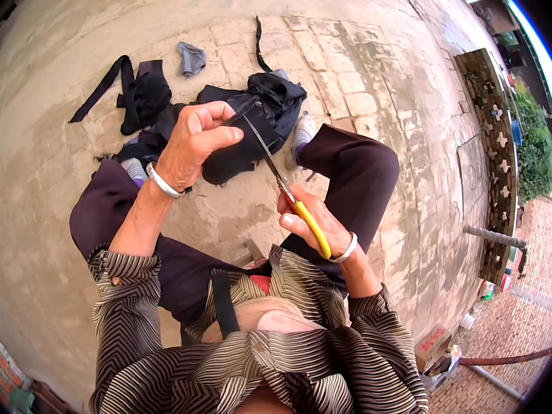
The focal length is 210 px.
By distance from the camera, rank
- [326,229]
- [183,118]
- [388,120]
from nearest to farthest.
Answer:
[183,118]
[326,229]
[388,120]

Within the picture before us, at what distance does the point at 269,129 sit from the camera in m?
0.24

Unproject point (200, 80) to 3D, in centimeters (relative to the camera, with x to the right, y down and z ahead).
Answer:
(-27.8, -48.8, 67.0)

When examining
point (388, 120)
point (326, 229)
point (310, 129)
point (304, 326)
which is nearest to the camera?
point (326, 229)

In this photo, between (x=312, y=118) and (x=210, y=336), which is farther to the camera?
(x=312, y=118)

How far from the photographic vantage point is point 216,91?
0.65 m

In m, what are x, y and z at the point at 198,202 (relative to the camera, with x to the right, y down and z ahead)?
(-0.278, -0.018, 0.733)

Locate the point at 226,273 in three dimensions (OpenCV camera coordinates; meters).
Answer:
(-0.097, 0.131, 0.394)

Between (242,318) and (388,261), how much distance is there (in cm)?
103.0

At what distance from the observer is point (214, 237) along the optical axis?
0.77 m

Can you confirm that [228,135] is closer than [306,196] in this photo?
Yes

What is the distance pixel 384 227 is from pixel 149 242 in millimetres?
1075

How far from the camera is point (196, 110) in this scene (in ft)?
0.65

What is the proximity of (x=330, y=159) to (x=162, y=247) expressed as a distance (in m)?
0.41

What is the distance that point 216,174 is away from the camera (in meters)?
0.73

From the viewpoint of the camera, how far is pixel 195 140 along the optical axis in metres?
0.18

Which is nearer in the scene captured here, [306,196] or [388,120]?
[306,196]

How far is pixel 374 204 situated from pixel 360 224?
51 mm

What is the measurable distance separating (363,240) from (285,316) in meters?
0.23

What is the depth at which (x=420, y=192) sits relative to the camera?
1.10 m

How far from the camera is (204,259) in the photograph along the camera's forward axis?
1.292 feet

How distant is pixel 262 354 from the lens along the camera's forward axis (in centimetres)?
20.0

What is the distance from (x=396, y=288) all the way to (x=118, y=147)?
1.67 metres
